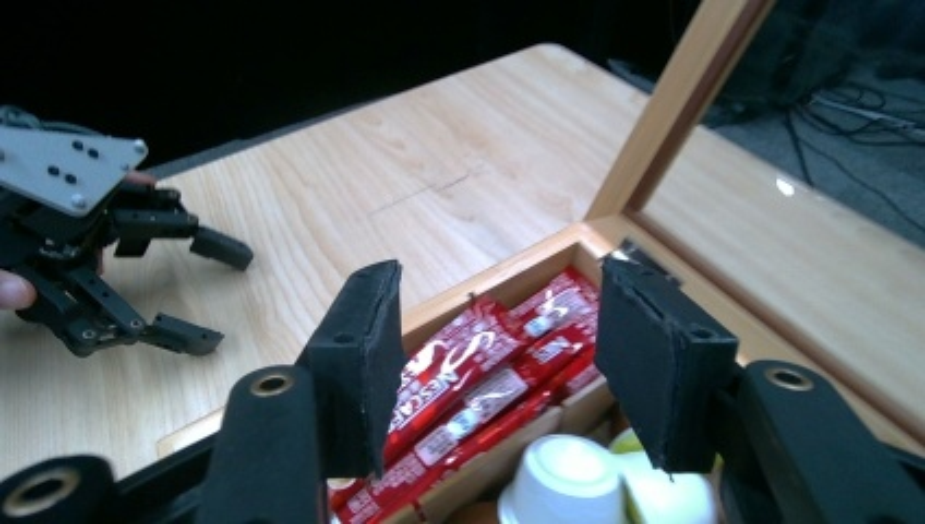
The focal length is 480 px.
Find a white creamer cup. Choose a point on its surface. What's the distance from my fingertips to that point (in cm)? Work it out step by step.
Where the fingertips would meet: at (499, 289), depth ≈ 11.2 cm
White creamer cup: at (563, 490), depth ≈ 17.6 cm
Forward = object depth - fingertip depth = 17.6 - 11.2 = 6.4 cm
Right of the fingertips ≈ 2.9 cm
Down from the fingertips ≈ 7.8 cm
Distance = √(forward² + right² + down²) = √(6.4² + 2.9² + 7.8²) = 10.5 cm
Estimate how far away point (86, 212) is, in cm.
24.4
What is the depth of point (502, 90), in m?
0.498
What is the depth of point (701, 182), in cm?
39.1
